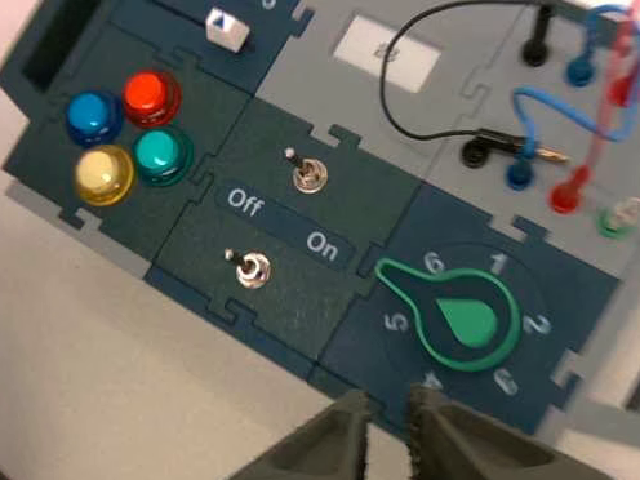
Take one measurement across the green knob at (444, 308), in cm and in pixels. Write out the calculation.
Actual span ~ 3.8 cm
Endpoints: (416, 327), (494, 276)
Span in the image = sqrt((494 - 416)**2 + (327 - 276)**2) = 93 px
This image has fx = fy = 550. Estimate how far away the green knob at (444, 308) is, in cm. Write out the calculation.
Depth = focal length * actual span / span in the image = 550 * 3.8 / 93 = 22.5 cm
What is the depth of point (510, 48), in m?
0.263
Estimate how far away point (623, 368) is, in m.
0.265
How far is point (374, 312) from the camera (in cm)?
25.5
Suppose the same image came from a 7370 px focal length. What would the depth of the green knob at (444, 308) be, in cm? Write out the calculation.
Depth = focal length * actual span / span in the image = 7370 * 3.8 / 93 = 301.1 cm
